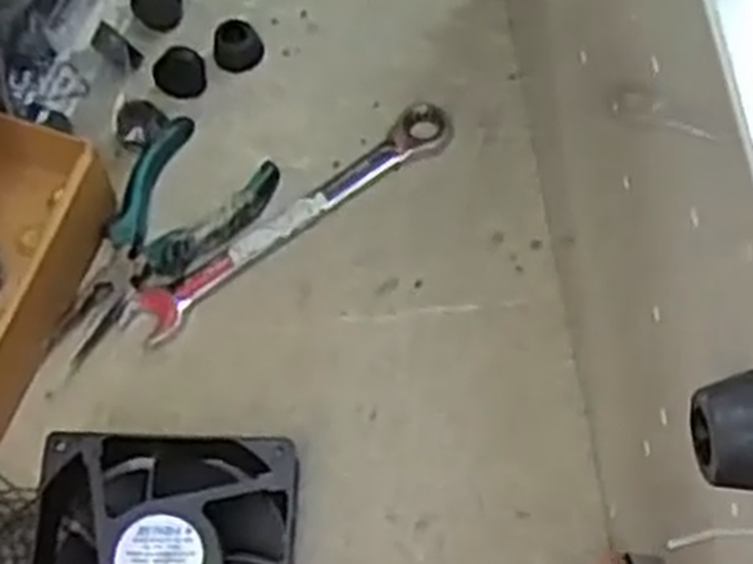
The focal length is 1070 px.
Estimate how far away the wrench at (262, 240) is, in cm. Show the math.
Opposite edges: (150, 317), (448, 114)
Actual size across the line of sight ≈ 20.7 cm
Size in the image = √((448 − 150)² + (317 − 114)²) = 361 px
Distance from the camera = focal length × actual size ÷ size in the image = 1070 × 20.7 ÷ 361 = 61.4 cm
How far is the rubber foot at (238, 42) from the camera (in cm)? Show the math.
Opposite edges: (237, 18), (237, 73)
Actual size across the line of sight ≈ 3.4 cm
Size in the image = 73 − 18 = 55 px
Distance from the camera = focal length × actual size ÷ size in the image = 1070 × 3.4 ÷ 55 = 66.1 cm
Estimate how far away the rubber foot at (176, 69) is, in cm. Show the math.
Opposite edges: (152, 73), (206, 73)
Actual size across the line of sight ≈ 3.3 cm
Size in the image = 206 − 152 = 54 px
Distance from the camera = focal length × actual size ÷ size in the image = 1070 × 3.3 ÷ 54 = 65.4 cm
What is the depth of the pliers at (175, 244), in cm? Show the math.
Opposite edges: (148, 105), (69, 375)
Actual size across the line of sight ≈ 15.7 cm
Size in the image = √((148 − 69)² + (375 − 105)²) = 281 px
Distance from the camera = focal length × actual size ÷ size in the image = 1070 × 15.7 ÷ 281 = 59.8 cm
